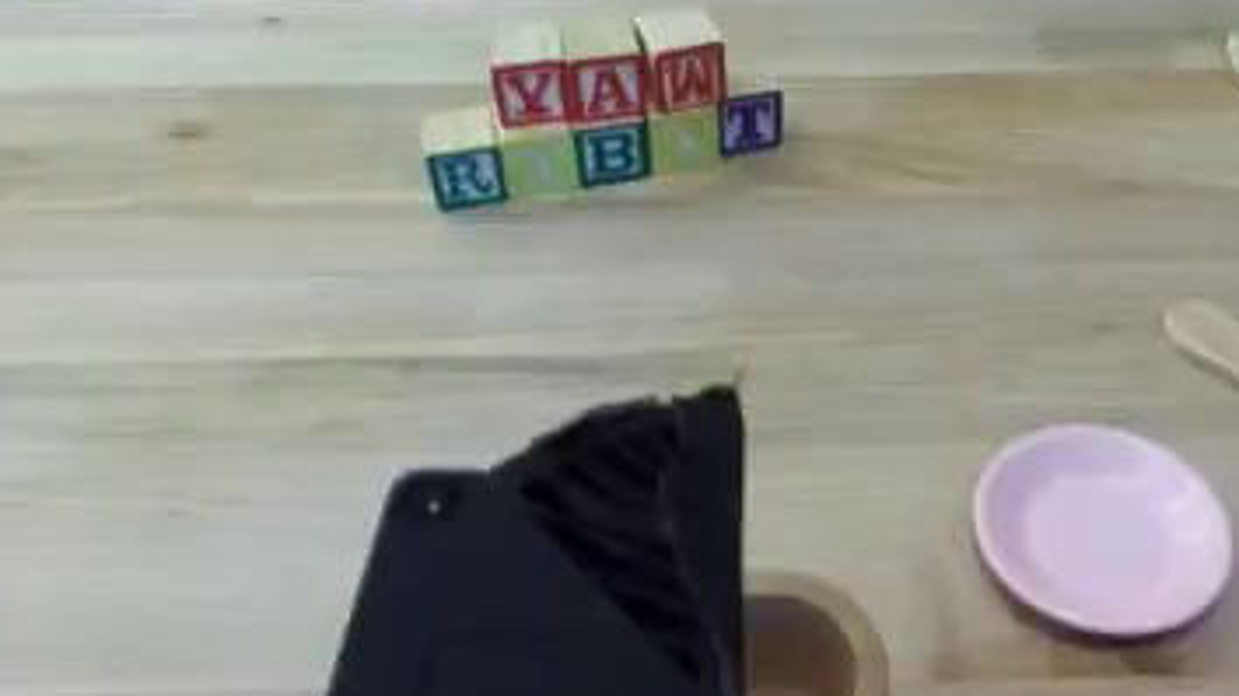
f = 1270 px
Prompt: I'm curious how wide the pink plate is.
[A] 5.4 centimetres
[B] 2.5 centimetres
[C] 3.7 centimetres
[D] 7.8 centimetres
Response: [D]

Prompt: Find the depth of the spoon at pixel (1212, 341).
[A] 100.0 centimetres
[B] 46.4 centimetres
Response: [B]

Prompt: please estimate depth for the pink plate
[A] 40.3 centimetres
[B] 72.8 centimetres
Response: [A]

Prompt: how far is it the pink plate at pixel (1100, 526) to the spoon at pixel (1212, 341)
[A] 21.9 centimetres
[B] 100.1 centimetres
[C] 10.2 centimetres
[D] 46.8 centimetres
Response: [C]

